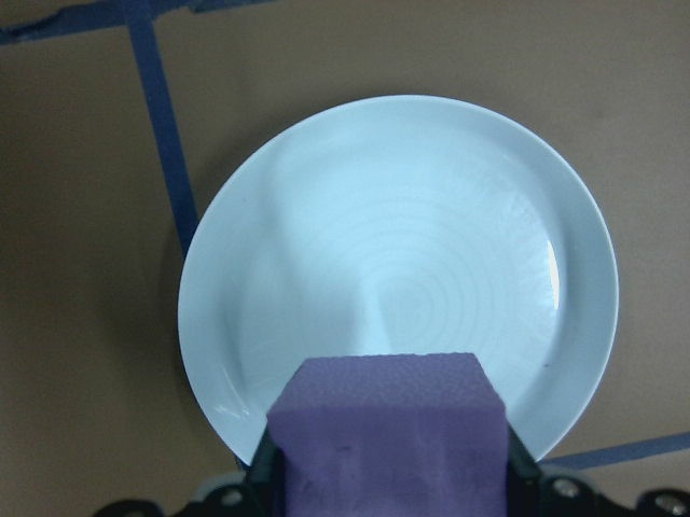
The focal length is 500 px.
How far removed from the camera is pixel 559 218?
0.232 meters

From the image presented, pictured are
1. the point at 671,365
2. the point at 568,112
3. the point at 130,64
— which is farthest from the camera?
the point at 671,365

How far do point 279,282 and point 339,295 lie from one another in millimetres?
28

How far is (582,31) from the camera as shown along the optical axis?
0.223 m

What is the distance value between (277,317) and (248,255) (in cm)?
3.3

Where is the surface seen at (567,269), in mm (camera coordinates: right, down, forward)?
(105, 6, 239)

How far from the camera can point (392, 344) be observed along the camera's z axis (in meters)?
0.242

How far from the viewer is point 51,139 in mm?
212

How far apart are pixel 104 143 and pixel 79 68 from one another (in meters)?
0.032

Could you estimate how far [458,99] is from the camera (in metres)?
0.224

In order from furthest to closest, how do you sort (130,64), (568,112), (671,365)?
1. (671,365)
2. (568,112)
3. (130,64)

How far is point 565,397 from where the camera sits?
0.813 feet

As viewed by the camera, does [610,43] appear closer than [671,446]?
Yes

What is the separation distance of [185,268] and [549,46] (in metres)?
0.189

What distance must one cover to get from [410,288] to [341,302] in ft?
0.109

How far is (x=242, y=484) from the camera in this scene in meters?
0.118

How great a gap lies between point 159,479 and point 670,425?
279mm

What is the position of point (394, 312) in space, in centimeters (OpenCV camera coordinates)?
(2.1, 2.6, 23.8)

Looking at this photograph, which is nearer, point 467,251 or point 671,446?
point 467,251

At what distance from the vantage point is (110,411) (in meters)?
0.241

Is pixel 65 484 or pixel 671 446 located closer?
pixel 65 484

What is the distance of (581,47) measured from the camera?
225 millimetres

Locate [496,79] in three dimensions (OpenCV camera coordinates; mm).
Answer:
(66, -80, 224)
